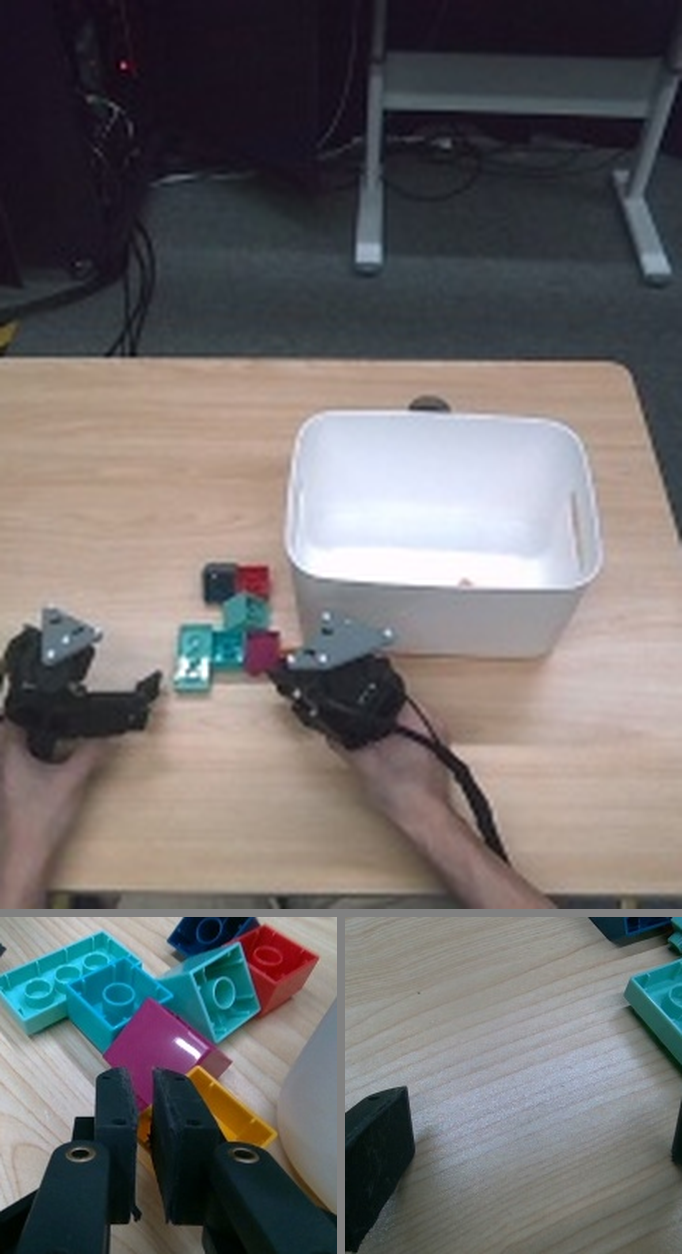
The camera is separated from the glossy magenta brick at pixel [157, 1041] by 4 inches.
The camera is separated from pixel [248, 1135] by 4 inches.
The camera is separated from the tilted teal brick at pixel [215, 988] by 6 inches.
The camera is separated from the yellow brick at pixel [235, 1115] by 4 inches.
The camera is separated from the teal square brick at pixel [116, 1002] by 6 inches.
